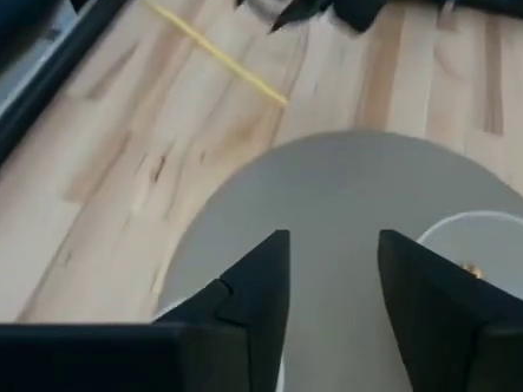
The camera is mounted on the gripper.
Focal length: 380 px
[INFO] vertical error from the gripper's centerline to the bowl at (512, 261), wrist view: 11cm down
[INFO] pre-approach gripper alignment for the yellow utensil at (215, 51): 12cm left and 5cm up
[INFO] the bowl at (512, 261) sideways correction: 16cm right
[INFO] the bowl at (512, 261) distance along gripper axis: 17cm
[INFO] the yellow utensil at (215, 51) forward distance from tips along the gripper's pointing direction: 40cm
